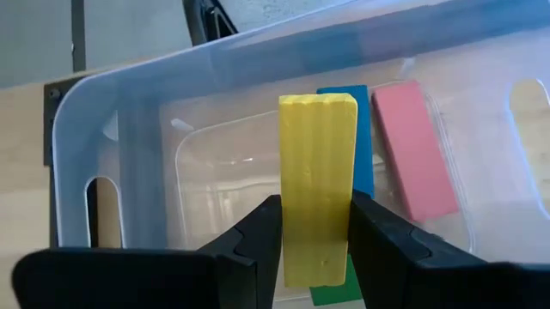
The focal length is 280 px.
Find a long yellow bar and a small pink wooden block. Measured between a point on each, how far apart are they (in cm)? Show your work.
Long yellow bar: at (318, 116), depth ≈ 8.5 cm
Small pink wooden block: at (428, 196), depth ≈ 14.8 cm
Difference in the image plane ≈ 7.6 cm
Depth difference = 14.8 − 8.5 = 6.3 cm
Straight-line distance = √(difference in the image plane² + depth difference²) = √(7.6² + 6.3²) = 9.9 cm
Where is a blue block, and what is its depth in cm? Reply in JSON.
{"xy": [363, 174], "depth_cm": 15.4}
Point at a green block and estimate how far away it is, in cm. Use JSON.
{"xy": [327, 295], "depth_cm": 14.9}
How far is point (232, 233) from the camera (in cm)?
6.9
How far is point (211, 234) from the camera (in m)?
0.187
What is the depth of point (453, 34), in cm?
16.6
